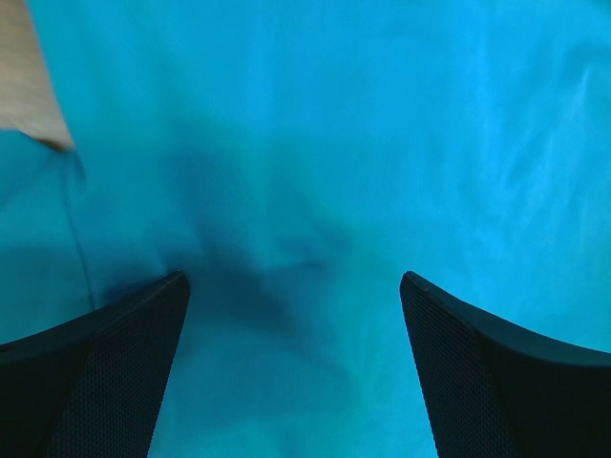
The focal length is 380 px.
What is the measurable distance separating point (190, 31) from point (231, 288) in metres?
0.103

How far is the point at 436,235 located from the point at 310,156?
0.270ft

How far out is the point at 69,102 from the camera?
0.130m

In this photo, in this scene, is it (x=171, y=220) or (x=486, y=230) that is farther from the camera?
(x=486, y=230)

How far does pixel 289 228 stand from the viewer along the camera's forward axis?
16.7 cm

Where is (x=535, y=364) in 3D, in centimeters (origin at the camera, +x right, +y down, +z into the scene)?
(3.8, 2.2, 6.1)

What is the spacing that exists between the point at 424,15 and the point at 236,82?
0.097m

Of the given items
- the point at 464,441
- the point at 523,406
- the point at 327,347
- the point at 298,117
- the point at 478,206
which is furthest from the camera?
the point at 478,206

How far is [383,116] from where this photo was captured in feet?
0.573

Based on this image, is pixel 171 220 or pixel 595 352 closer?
pixel 595 352

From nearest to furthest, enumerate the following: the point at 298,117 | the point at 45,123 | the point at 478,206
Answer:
the point at 45,123 → the point at 298,117 → the point at 478,206

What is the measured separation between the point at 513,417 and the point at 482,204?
0.159 meters

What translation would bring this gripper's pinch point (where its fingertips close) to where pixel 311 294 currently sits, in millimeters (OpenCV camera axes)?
(8, 10, 27)

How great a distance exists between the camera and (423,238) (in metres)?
0.195

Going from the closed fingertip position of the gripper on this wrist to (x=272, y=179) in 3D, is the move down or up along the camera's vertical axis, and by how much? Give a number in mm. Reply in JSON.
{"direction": "up", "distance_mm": 42}

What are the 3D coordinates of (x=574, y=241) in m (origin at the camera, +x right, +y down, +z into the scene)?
(0.175, 0.005, 0.243)

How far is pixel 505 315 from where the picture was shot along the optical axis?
22.8 cm

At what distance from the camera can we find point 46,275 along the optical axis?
0.135 metres

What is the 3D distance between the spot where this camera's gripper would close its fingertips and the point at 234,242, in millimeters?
30

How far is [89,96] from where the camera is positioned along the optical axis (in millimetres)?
132

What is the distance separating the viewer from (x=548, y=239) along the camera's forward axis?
233 mm

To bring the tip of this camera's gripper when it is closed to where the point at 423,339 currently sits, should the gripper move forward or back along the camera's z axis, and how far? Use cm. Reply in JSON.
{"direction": "back", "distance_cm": 2.8}

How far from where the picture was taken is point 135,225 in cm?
14.4

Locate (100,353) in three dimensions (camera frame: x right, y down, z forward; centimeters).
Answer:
(-4.9, 2.8, 8.8)

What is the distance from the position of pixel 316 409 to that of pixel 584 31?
0.848 ft

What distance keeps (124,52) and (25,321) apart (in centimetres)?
10.4

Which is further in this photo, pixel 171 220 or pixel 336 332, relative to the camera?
pixel 336 332
